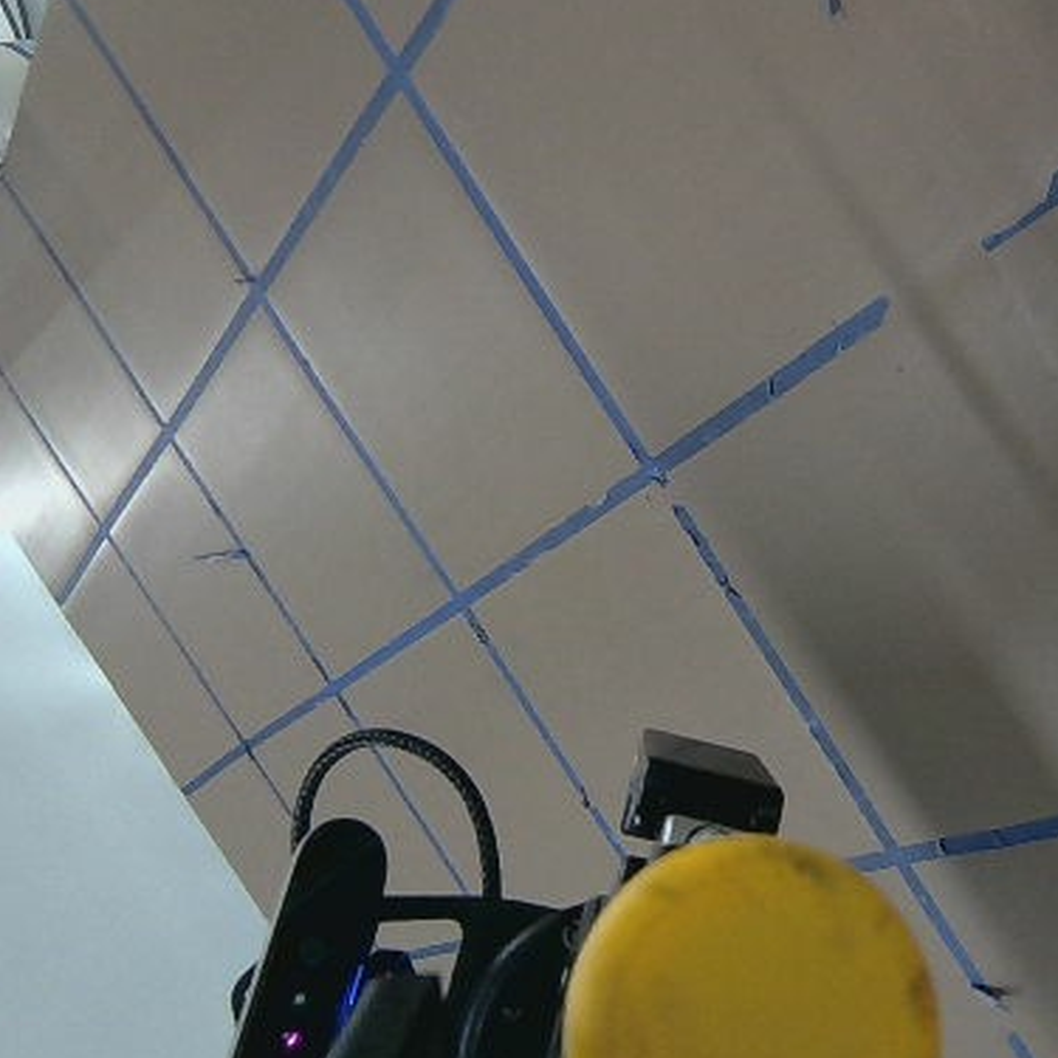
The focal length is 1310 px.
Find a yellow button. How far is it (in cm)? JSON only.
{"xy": [749, 1011], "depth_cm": 14.1}
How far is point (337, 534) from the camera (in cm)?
91.1
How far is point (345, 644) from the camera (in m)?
0.978
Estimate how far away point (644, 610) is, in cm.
72.9
